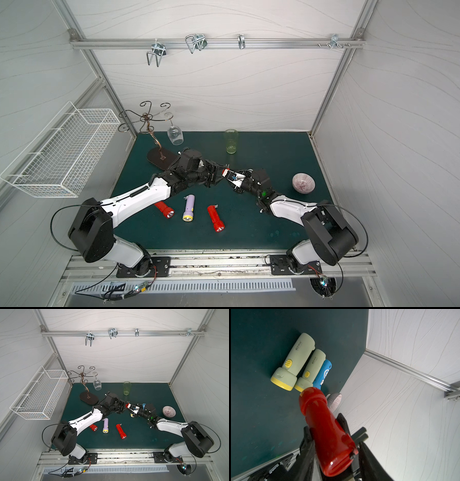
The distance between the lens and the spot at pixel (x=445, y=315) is 35.4 cm.
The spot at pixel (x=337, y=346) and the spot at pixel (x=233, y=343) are 28.9 cm apart.
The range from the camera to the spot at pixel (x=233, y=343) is 12.2 cm.
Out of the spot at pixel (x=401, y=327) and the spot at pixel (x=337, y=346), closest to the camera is the spot at pixel (x=337, y=346).
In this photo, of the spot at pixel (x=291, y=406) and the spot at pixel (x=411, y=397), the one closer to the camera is the spot at pixel (x=291, y=406).
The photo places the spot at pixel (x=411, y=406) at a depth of 64.2 cm.
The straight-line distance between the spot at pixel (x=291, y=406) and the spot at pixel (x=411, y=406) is 68.2 cm.
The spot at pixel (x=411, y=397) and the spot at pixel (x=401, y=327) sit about 39.7 cm from each other.
